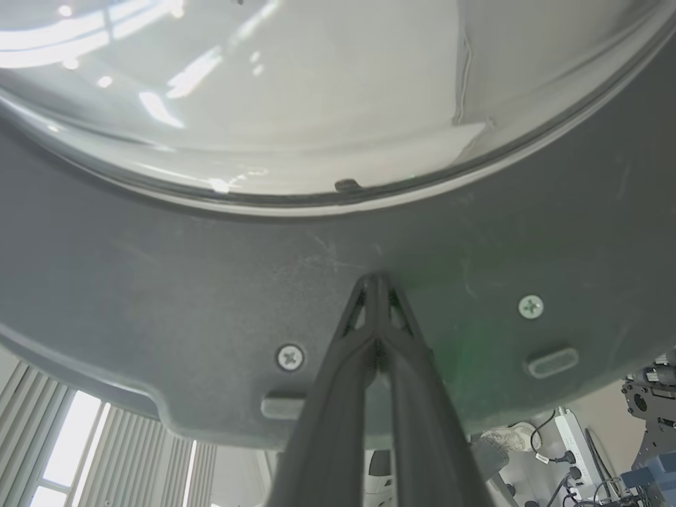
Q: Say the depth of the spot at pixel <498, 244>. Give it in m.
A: 0.124
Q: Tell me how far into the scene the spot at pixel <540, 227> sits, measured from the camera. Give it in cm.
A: 12.2
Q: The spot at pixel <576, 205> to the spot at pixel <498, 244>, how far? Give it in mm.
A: 32
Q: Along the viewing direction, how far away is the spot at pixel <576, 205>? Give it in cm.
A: 12.1
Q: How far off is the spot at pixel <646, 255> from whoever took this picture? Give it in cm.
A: 11.2
